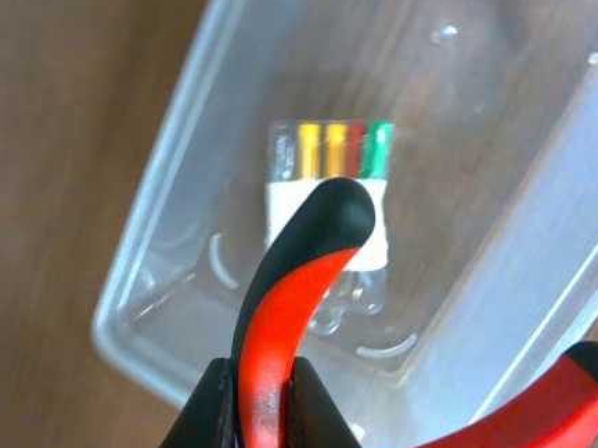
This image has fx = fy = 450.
distance camera the point at (325,85) 0.276 m
How far away from the viewer does the point at (476,350) sit? 0.293 m
Estimate the camera's range to the point at (454,346). 0.295 m
Say the depth of the point at (395,292). 0.294 m
From the camera, how far is the point at (523,291)? 0.282 m
Depth estimate for the point at (403,250), please. 0.288 m
